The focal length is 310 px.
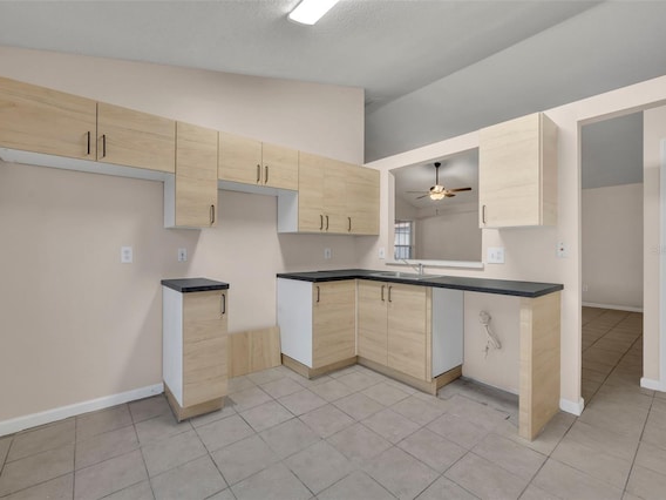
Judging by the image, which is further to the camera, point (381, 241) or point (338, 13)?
point (381, 241)

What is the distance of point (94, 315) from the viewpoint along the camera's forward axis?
221 centimetres

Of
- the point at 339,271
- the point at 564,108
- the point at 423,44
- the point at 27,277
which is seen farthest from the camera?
the point at 339,271

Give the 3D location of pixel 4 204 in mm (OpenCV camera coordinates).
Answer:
(-2107, -289, 1892)

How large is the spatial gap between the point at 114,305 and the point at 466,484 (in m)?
2.55

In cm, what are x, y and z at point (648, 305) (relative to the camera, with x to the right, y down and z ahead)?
(274, 48, 284)

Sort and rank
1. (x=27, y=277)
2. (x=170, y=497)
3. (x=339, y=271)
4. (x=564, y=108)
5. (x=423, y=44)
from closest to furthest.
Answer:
1. (x=170, y=497)
2. (x=27, y=277)
3. (x=564, y=108)
4. (x=423, y=44)
5. (x=339, y=271)

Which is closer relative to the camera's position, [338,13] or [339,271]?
[338,13]

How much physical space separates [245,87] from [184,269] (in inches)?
71.2

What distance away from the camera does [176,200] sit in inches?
88.2

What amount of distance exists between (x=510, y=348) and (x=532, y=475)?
110 centimetres

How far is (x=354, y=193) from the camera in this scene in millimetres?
3427

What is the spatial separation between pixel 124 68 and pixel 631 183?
26.8 ft

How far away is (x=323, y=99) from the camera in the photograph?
11.6 ft

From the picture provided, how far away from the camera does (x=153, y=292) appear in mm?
2458

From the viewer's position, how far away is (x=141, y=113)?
2.07 metres

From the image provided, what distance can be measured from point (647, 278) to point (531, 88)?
2.29 meters

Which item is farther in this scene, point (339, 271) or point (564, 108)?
point (339, 271)

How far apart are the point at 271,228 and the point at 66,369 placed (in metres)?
1.95

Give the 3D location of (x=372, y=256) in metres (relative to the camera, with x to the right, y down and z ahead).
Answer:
(0.46, 0.08, 3.75)

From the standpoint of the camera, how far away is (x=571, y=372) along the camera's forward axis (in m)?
2.32

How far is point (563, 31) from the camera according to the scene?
9.24 ft

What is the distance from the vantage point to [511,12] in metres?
2.45
